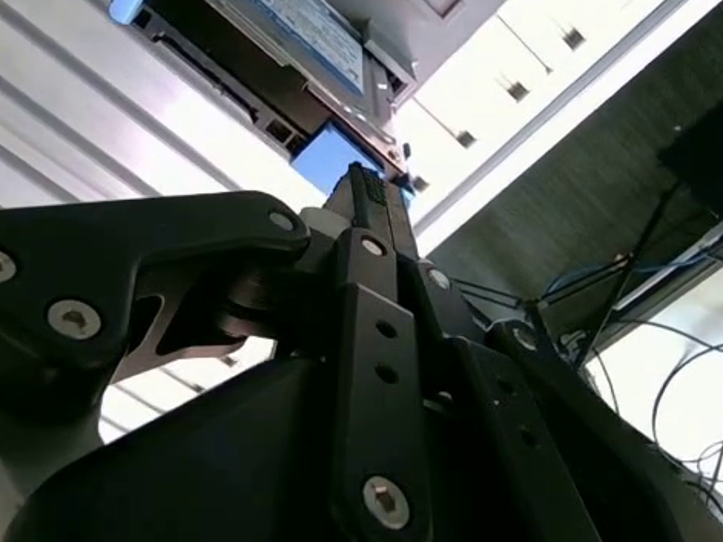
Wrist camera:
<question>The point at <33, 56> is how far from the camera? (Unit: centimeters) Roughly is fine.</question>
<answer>33 centimeters</answer>
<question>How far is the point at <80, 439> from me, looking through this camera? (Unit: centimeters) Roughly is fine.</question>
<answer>7 centimeters</answer>
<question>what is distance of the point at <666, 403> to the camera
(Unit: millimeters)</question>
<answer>1467 millimeters</answer>
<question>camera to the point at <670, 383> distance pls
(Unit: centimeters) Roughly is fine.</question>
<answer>143 centimeters</answer>
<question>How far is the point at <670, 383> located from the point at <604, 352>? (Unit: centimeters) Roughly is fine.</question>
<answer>19 centimeters</answer>
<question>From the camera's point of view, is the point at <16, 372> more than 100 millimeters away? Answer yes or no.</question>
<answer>no</answer>
